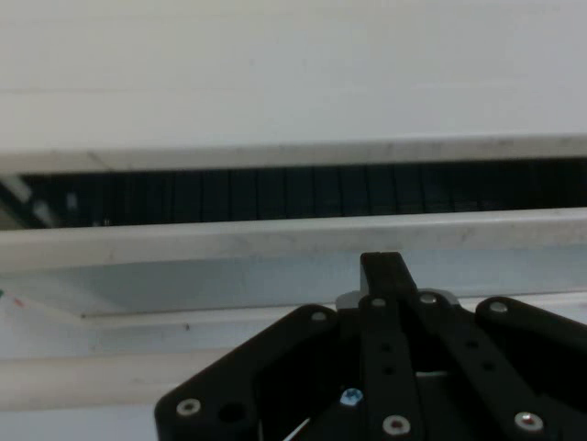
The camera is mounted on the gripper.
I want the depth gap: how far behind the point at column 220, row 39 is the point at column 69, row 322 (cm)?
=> 24.2 centimeters.
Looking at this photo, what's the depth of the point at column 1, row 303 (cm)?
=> 46.6 centimeters.
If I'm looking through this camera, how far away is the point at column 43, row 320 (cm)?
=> 46.3 centimeters.
